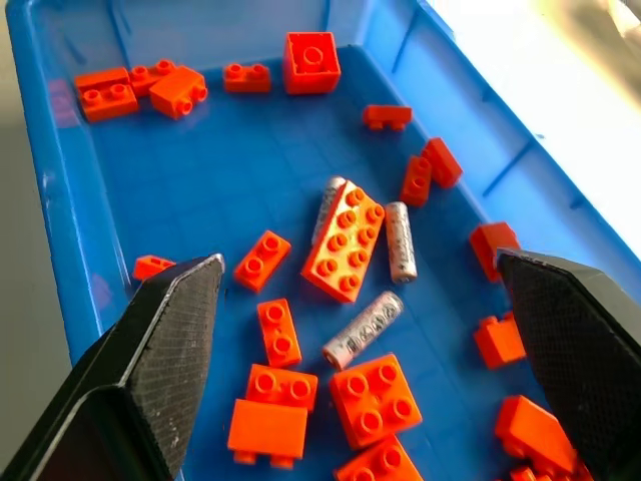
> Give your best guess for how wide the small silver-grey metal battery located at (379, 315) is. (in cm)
About 1.3 centimetres
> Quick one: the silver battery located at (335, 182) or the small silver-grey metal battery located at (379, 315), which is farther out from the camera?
The silver battery
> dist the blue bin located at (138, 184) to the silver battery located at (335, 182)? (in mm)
About 108 millimetres
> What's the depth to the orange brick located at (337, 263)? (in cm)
About 19.3 centimetres
